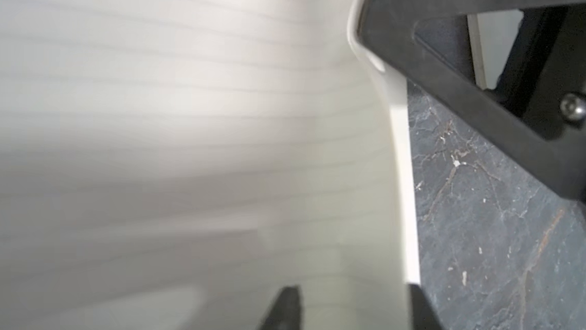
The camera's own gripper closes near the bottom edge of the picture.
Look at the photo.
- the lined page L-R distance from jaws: Left 0.056 m
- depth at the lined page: 0.087 m
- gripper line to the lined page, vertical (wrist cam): Up 0.043 m
